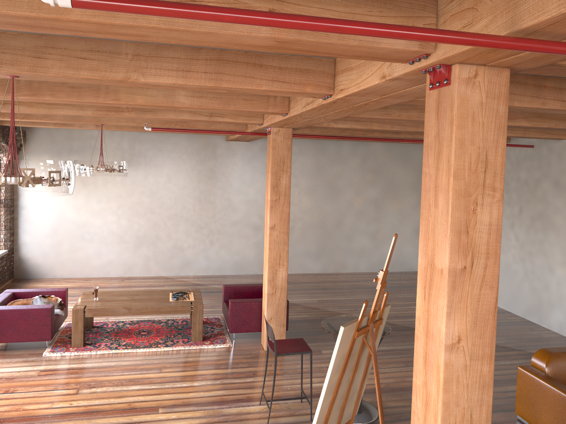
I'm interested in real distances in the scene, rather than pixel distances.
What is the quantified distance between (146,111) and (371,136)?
398cm

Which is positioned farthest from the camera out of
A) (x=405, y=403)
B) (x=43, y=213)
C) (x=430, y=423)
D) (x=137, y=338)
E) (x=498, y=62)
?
(x=43, y=213)

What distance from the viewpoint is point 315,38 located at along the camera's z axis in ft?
7.09

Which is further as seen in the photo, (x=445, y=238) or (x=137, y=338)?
(x=137, y=338)

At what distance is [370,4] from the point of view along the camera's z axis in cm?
221

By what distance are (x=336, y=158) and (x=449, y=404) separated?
952 centimetres

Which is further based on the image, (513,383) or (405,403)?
(513,383)

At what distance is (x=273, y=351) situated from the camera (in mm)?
4890

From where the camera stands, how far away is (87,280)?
10.4 metres

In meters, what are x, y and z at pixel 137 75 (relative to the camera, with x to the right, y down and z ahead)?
(-1.01, -0.79, 3.40)

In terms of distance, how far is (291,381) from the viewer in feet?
19.2

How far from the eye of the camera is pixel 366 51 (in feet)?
7.60

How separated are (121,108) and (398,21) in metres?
4.69

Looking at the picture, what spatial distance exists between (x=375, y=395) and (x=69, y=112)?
195 inches

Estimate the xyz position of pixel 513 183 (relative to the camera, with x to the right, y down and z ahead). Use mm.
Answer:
(4238, -107, 9014)

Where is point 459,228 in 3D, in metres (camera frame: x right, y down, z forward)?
(0.85, 0.19, 2.37)

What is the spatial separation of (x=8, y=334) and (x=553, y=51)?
22.6ft

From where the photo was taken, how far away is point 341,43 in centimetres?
219

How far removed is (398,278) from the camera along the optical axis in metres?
11.5

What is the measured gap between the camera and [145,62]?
3403mm

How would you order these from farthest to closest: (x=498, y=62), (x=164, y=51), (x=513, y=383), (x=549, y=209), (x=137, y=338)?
1. (x=549, y=209)
2. (x=137, y=338)
3. (x=513, y=383)
4. (x=164, y=51)
5. (x=498, y=62)

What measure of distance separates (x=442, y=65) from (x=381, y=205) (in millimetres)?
9882

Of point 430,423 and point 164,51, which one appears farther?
point 164,51
